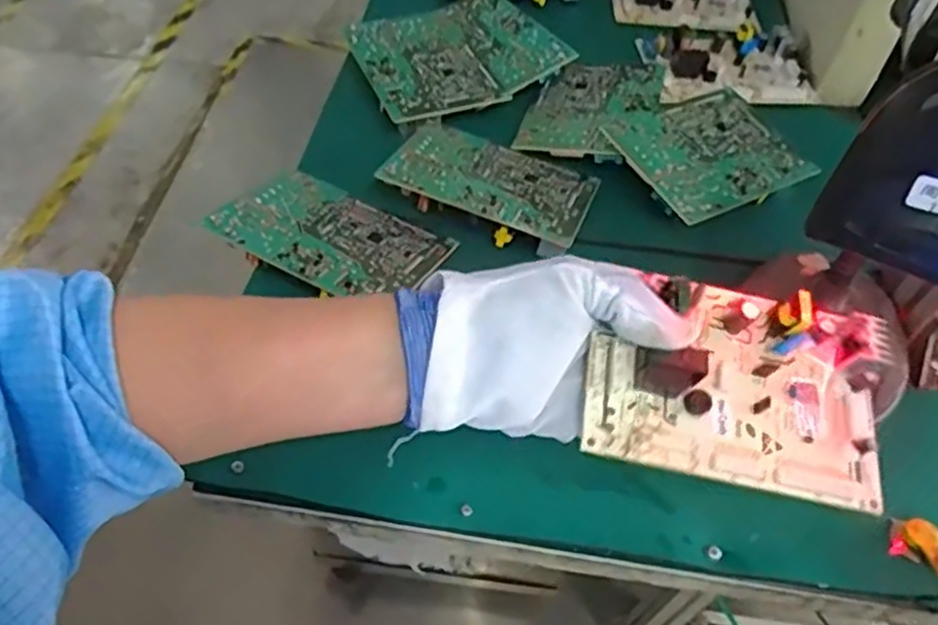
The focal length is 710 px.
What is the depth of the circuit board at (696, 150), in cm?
52.3
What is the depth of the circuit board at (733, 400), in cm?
33.3
